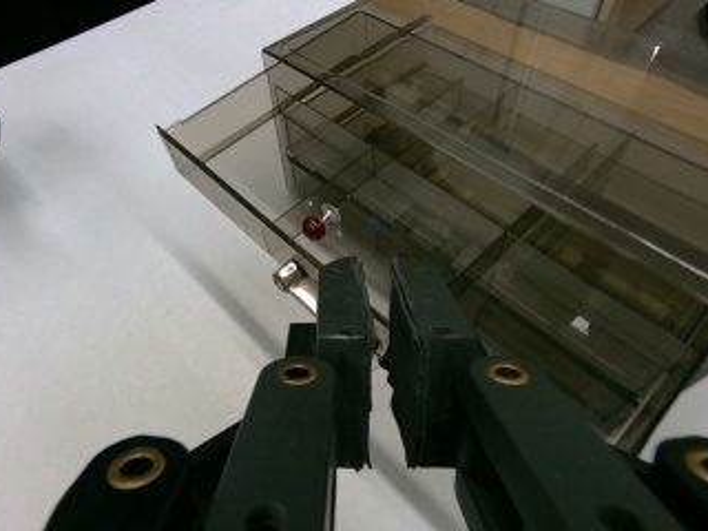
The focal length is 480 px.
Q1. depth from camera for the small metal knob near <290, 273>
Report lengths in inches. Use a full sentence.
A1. The small metal knob near <290, 273> has a depth from the camera of 7.2 in.

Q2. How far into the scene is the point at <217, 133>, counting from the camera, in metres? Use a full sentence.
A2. Looking through the camera, the point at <217, 133> is about 0.241 m away.

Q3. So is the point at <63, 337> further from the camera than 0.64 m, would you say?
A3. nope

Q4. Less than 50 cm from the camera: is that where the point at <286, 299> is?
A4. yep

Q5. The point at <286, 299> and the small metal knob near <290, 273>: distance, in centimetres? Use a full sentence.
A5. A string stretched from the point at <286, 299> to the small metal knob near <290, 273> would measure 9.9 cm.

